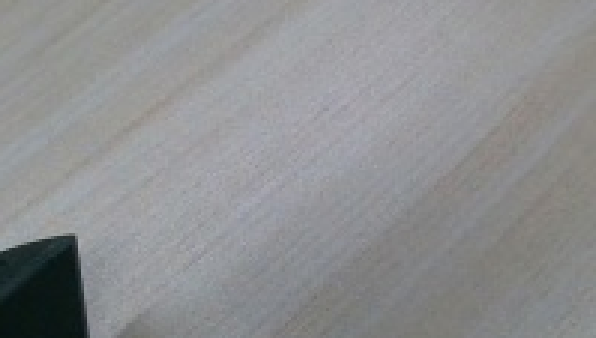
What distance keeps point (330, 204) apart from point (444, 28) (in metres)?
0.046

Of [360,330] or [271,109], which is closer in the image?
[360,330]

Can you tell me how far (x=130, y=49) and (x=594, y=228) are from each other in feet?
0.308

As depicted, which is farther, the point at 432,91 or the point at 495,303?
the point at 432,91

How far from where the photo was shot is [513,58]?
12.6 cm

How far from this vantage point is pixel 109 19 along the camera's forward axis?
0.138m

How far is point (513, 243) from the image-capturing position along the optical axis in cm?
10.7

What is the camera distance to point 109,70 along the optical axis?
0.131m

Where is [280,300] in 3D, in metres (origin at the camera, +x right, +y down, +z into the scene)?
(-0.003, 0.021, 0.105)

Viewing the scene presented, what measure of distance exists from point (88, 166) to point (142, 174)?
1.0cm

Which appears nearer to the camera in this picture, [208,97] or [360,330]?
[360,330]

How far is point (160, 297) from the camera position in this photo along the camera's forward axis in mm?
107

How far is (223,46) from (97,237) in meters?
0.045

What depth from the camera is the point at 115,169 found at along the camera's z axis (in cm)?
11.9

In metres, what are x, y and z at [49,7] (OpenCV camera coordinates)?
(-0.051, -0.033, 0.141)

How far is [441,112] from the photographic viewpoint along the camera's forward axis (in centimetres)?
12.1

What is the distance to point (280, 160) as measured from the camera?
0.118 meters

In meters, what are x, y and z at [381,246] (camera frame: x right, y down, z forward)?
(0.014, 0.013, 0.108)

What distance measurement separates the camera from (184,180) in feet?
0.385

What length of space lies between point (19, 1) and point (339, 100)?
7.1cm
